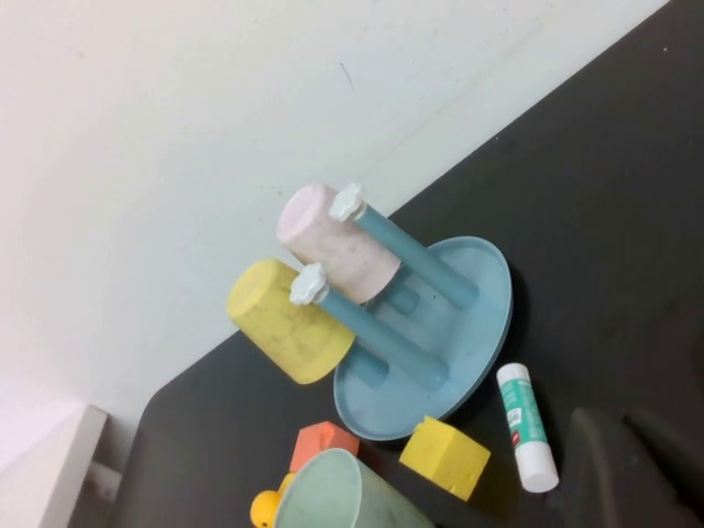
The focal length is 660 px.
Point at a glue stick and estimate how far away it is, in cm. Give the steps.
Location: (525, 425)
Opposite edges: (509, 433), (542, 423)
Apparent size = √((542 - 509)² + (433 - 423)²) = 34 px
True size ≈ 1.7 cm
Distance = focal length × true size / apparent size = 660 × 1.7 / 34 = 33.0 cm
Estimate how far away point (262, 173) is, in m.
0.566
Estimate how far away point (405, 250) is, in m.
0.412
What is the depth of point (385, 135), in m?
0.548
